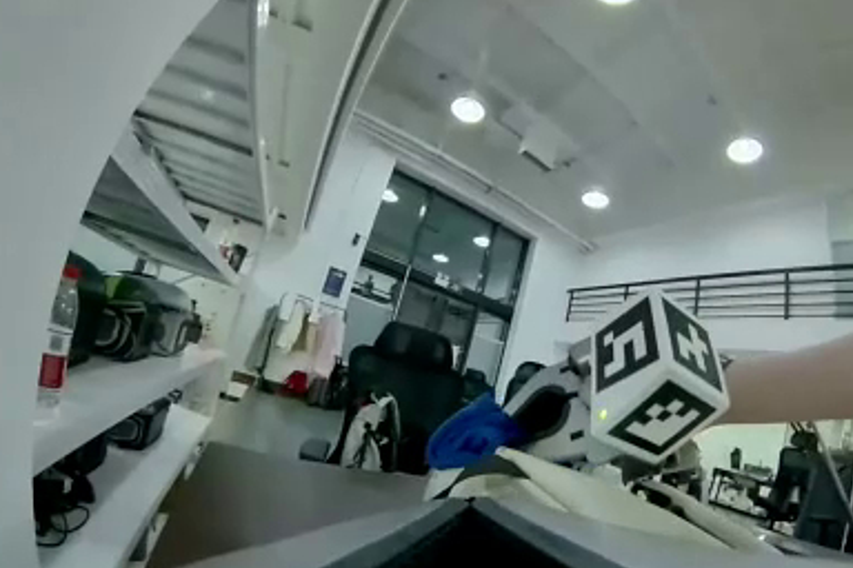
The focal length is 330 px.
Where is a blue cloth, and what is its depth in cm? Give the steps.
Location: (480, 429)
Edge pixels: (428, 452), (508, 415)
Span in pixels = √((508 - 428)² + (452 - 415)²) = 88 px
True span ≈ 7.4 cm
Depth = focal length · true span / span in pixels = 330 · 7.4 / 88 = 27.8 cm
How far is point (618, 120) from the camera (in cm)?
477.6
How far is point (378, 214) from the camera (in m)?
5.765
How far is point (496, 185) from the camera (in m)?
6.099
